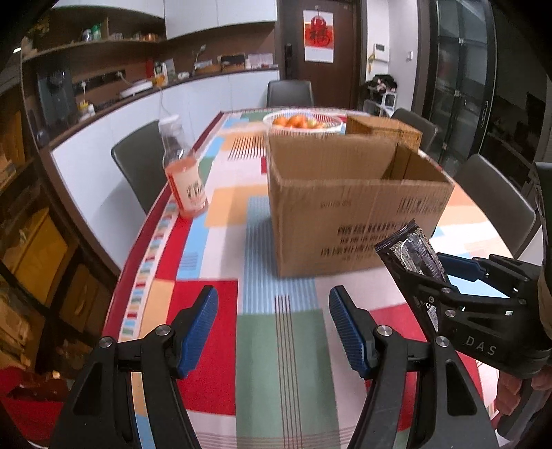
camera depth of the spot at (193, 119) ... 1.775 metres
distance the spot at (122, 222) to the spot at (400, 204) ... 1.151 metres
the spot at (400, 204) or the spot at (425, 143) in front ... The spot at (400, 204)
depth order the spot at (122, 222) vs the spot at (283, 179) - farther ... The spot at (122, 222)
the spot at (261, 146) range from camera ... 0.634 metres
